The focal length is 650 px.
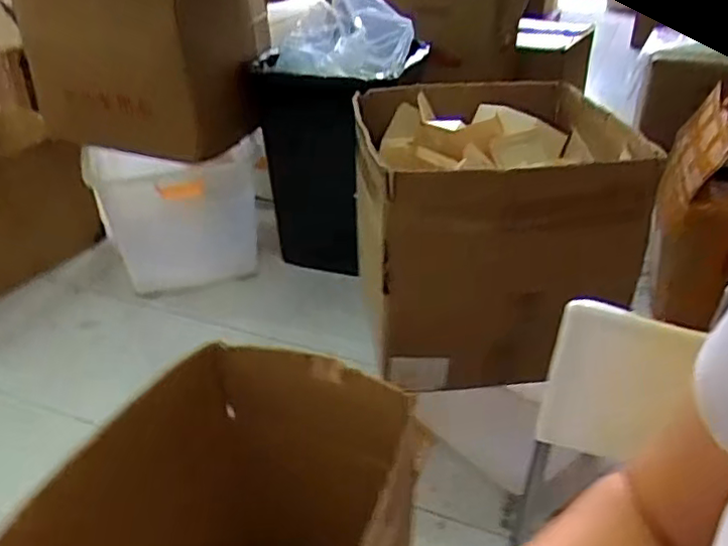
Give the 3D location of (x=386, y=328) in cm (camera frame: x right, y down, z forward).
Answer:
(3.7, 9.1, 105.3)

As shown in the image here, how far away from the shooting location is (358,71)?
1846 millimetres

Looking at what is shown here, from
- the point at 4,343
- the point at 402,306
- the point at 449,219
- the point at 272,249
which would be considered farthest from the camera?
the point at 272,249

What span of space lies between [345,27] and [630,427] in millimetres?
1664

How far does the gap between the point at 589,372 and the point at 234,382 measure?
0.547m

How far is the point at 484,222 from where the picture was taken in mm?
967

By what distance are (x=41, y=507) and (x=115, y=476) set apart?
0.137 metres

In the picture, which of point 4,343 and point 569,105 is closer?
point 569,105

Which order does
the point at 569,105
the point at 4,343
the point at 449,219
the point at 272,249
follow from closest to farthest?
1. the point at 449,219
2. the point at 569,105
3. the point at 4,343
4. the point at 272,249

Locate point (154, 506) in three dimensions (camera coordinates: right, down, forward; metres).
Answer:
(-0.312, 0.348, 0.969)

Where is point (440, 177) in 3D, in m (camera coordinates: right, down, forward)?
(0.104, -0.130, 0.891)

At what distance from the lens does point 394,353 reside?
1082 millimetres

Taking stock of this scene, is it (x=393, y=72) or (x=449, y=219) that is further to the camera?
(x=393, y=72)

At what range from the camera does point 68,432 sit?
1.577m

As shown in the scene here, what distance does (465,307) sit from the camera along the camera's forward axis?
3.493ft

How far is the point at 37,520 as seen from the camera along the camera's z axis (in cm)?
74.0

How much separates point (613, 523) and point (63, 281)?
1.778 m

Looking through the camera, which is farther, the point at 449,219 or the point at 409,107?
the point at 409,107

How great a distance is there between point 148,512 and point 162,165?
0.998 m

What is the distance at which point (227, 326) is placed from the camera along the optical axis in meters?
1.800

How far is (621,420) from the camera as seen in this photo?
0.602 meters

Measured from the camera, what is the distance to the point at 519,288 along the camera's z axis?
3.511 ft

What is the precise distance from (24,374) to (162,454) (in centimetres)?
89.4
